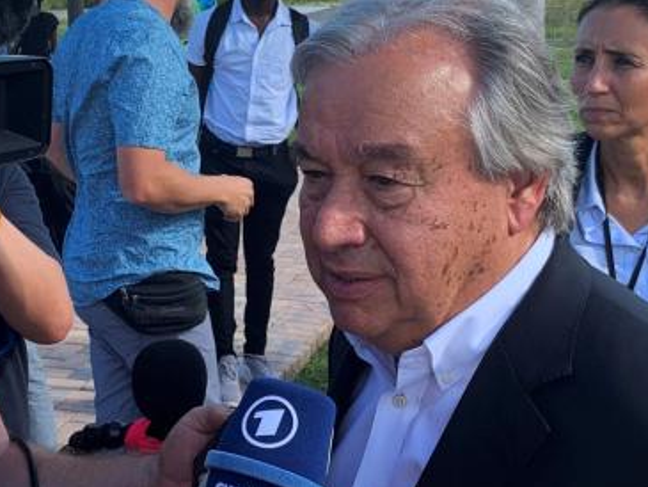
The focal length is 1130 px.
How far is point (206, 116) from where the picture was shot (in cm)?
734

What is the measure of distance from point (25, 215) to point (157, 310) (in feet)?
2.00

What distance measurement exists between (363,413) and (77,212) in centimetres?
216

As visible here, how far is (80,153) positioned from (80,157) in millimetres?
13

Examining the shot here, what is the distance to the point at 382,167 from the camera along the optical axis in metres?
2.06

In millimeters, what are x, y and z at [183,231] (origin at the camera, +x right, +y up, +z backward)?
(-498, 41, -3991)

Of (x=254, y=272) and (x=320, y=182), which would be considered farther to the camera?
(x=254, y=272)

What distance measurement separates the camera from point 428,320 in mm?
2071

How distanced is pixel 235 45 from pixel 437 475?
580cm

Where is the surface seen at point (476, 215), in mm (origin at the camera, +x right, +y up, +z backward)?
(275, 50, -2076)

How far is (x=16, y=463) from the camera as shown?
2184 millimetres

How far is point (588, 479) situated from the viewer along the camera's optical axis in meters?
1.79

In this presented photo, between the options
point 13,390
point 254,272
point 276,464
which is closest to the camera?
point 276,464

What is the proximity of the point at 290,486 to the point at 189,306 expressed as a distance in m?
2.42

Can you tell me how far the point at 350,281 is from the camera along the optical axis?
2.11 meters

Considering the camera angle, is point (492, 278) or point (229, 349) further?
point (229, 349)

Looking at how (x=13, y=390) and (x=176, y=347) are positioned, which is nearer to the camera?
(x=176, y=347)

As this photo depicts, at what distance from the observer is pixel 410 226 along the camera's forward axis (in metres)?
2.04

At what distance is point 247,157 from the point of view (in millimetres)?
7190

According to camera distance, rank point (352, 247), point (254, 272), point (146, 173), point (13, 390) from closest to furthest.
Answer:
point (352, 247) → point (13, 390) → point (146, 173) → point (254, 272)

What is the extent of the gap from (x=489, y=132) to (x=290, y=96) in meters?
5.31

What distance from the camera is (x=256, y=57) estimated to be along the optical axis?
7249mm

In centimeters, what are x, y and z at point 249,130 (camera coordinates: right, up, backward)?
(-48, 71, -715)
